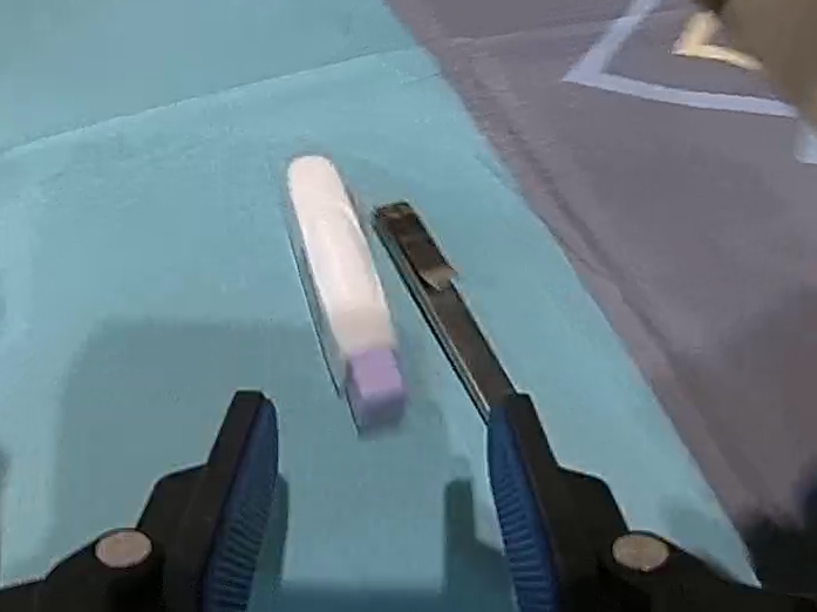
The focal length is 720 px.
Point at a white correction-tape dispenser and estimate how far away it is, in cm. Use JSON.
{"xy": [342, 278], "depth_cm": 17.8}
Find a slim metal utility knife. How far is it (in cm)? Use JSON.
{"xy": [448, 307], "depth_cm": 19.7}
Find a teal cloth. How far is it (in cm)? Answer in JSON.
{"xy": [155, 219], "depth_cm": 21.3}
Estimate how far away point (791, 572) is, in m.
0.156
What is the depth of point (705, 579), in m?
0.072
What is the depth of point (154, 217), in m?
0.214
